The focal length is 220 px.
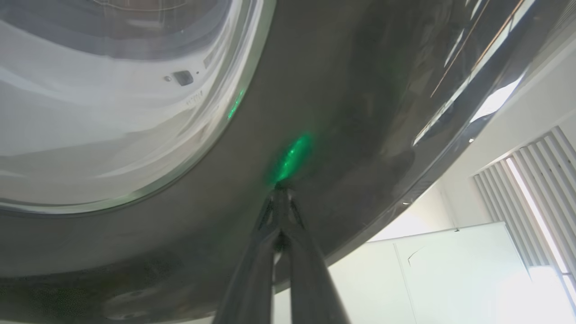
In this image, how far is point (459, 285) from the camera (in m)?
1.168

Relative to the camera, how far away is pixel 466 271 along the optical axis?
1.194 m

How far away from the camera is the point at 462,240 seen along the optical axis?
126.0cm
